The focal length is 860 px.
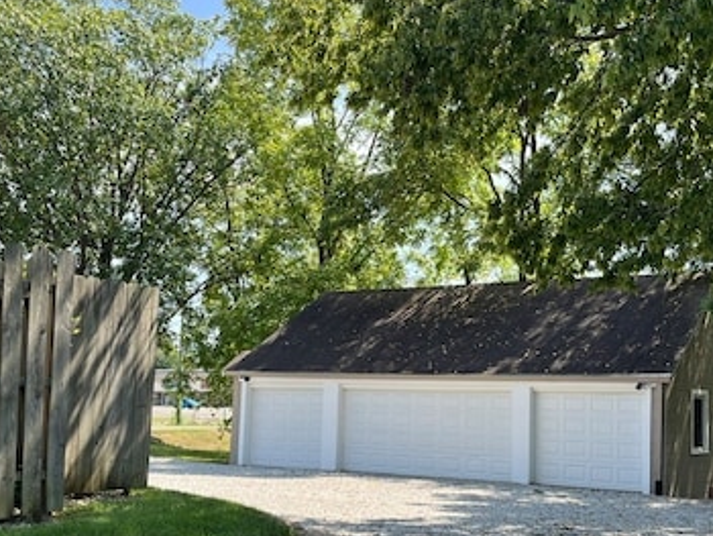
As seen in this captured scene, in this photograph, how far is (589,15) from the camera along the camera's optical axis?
6.72m

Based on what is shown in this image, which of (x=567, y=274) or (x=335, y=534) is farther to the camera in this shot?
(x=567, y=274)

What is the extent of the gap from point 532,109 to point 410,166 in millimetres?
10736

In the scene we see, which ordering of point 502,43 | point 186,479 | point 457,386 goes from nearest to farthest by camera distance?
point 502,43
point 186,479
point 457,386

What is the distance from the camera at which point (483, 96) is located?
9133 millimetres

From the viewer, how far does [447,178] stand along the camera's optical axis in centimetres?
2265

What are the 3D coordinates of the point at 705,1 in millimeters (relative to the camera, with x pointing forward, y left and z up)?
(6328, -2544, 1931)

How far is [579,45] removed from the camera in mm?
9440

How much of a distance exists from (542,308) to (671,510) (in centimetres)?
749

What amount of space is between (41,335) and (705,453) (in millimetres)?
14028

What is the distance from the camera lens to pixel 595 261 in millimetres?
10669

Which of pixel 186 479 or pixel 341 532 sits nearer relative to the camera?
pixel 341 532

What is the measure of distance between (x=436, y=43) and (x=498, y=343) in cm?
1073

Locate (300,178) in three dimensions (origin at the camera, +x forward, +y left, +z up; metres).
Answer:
(28.17, 1.76, 2.83)

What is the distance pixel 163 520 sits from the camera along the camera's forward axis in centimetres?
782

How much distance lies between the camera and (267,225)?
28.9 metres

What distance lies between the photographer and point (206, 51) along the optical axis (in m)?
31.5

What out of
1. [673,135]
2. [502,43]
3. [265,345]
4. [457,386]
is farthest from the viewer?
[265,345]

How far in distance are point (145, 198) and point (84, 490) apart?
847 inches

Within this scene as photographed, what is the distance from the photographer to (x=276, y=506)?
11.7m

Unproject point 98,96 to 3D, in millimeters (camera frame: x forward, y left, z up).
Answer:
(28412, 8112, 5347)

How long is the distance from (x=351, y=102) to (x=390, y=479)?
30.0 ft

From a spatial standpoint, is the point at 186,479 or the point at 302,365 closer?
the point at 186,479
